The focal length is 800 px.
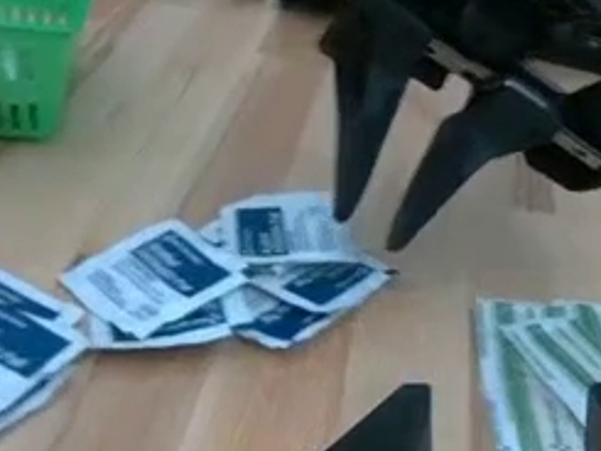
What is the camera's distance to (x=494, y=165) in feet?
1.353

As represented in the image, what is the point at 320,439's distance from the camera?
244 millimetres

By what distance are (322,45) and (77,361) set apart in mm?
149

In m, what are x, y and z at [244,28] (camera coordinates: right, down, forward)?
(-0.032, -0.122, 0.518)

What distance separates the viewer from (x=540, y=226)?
367 millimetres

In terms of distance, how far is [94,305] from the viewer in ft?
0.923

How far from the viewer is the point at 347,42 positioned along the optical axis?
0.310m

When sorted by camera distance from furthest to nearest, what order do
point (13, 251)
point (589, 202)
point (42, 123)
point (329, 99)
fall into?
point (329, 99)
point (589, 202)
point (42, 123)
point (13, 251)

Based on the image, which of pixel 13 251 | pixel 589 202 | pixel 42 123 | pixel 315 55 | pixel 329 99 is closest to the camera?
pixel 13 251

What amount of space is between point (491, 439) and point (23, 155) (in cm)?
22.9

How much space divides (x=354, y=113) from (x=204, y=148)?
0.103 meters

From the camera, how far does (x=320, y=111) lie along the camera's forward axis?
0.435 meters

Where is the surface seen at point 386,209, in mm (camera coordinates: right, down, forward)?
(40, -7, 362)

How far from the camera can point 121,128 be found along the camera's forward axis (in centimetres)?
39.0

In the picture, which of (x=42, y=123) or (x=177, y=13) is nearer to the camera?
(x=42, y=123)

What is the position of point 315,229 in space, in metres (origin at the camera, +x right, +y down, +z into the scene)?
(0.007, 0.002, 0.329)

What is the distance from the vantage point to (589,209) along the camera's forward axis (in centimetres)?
38.8

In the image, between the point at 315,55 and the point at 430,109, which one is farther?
the point at 315,55

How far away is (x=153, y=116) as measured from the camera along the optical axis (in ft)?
1.331

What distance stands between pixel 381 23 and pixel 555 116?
0.078m

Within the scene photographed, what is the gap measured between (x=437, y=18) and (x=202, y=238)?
124 mm

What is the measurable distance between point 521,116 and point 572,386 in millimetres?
108

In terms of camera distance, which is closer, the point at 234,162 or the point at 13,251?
the point at 13,251
